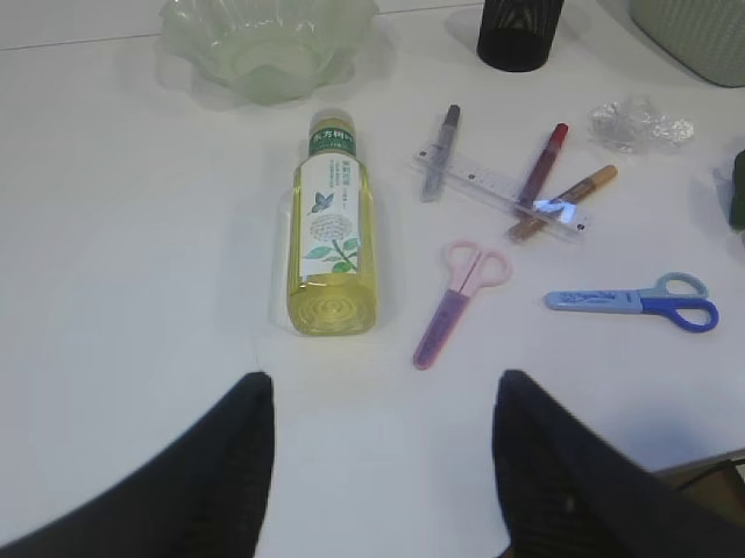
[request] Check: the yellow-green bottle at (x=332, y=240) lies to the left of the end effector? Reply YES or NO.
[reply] YES
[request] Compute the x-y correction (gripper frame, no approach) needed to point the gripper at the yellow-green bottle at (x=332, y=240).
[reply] left 1.2 inches, down 1.9 inches
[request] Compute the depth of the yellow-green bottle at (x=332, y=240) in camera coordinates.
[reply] 15.1 inches
